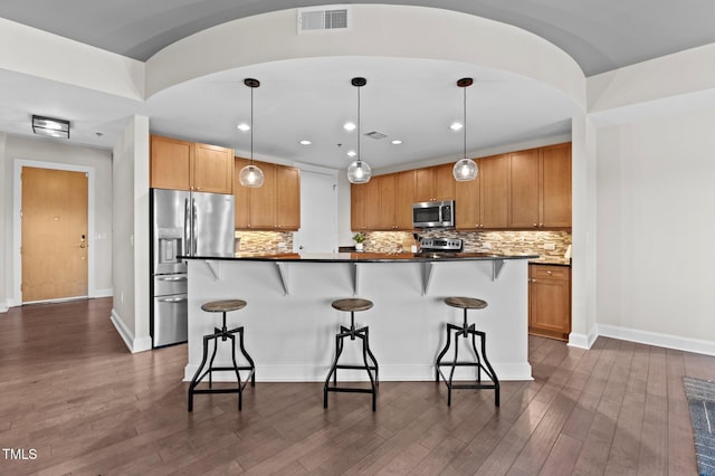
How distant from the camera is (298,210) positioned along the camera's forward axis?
19.7 ft

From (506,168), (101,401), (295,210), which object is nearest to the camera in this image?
(101,401)

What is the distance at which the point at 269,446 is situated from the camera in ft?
6.66

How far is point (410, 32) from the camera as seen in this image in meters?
2.51

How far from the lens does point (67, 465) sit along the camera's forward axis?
1.86 meters

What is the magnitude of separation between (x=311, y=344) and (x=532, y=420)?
178cm

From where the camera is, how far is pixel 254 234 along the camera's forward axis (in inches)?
223

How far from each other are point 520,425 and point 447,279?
1200mm

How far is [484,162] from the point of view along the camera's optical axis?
5125mm

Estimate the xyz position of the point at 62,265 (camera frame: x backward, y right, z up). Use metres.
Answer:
(-5.99, -5.37, -0.50)

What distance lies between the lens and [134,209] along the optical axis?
376 cm

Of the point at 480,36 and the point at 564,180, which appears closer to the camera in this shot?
the point at 480,36

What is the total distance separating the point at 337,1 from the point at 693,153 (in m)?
4.12

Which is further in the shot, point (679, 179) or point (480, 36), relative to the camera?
point (679, 179)

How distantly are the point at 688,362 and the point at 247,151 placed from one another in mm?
6074

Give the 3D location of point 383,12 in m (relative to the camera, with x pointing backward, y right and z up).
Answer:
(-2.50, 0.20, 1.71)

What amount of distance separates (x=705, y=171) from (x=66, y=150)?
9.31m

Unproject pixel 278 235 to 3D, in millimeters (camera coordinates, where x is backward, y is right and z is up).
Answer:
(-6020, -1438, 51)

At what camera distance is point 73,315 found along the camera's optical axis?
16.6ft

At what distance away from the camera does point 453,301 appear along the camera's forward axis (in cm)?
271

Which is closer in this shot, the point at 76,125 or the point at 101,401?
the point at 101,401

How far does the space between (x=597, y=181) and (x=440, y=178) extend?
2214mm

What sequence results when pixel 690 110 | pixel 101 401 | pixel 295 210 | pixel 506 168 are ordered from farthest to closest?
pixel 295 210, pixel 506 168, pixel 690 110, pixel 101 401
